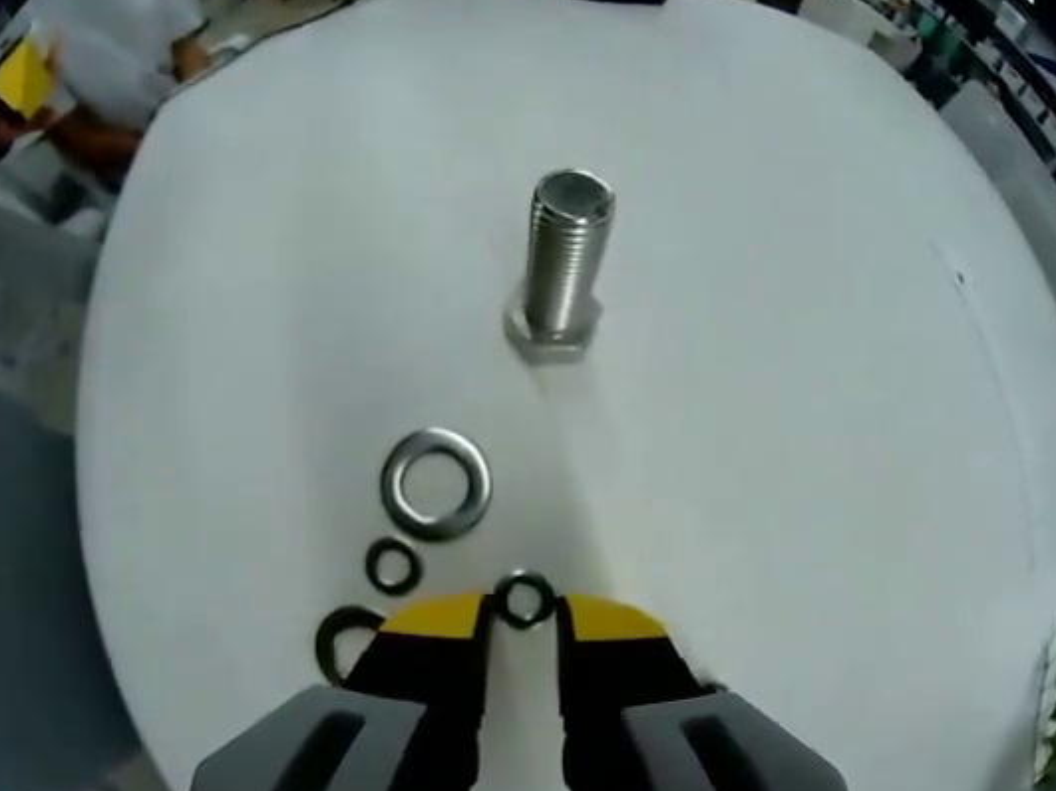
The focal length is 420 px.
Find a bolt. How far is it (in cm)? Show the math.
Location: (563, 255)
Endpoints: (528, 254), (599, 266)
Span in the image = sqrt((599 - 528)^2 + (266 - 254)^2) = 72 px
Real span: about 1.7 cm
Depth = focal length * real span / span in the image = 420 * 1.7 / 72 = 9.9 cm
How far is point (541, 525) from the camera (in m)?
0.127
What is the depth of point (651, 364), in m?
0.140
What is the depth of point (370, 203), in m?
0.162
